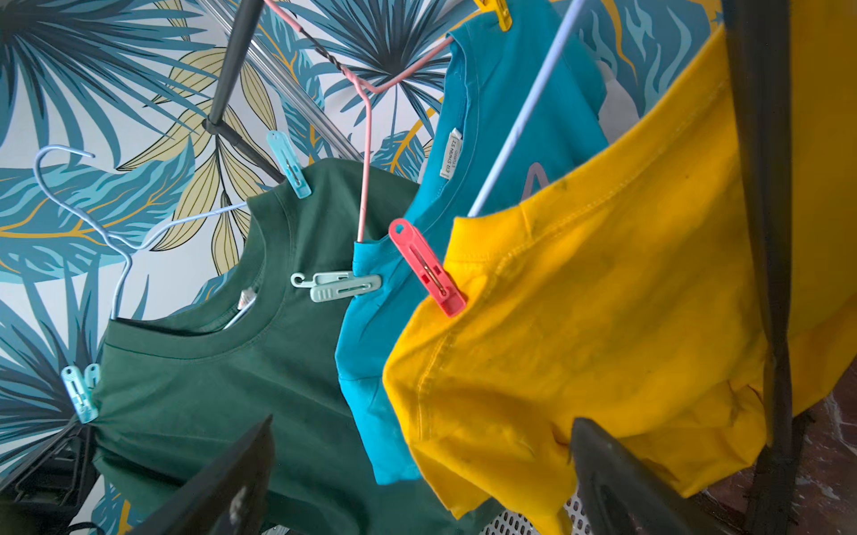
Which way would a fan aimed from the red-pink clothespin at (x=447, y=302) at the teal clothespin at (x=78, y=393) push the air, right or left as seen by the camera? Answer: left
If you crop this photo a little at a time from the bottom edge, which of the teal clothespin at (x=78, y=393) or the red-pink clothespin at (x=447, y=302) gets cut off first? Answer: the teal clothespin
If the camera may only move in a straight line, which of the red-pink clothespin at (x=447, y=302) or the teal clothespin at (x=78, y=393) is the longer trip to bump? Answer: the teal clothespin
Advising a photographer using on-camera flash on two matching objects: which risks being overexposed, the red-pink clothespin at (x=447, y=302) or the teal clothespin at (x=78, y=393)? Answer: the red-pink clothespin
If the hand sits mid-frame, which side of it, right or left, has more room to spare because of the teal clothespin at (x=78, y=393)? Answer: right
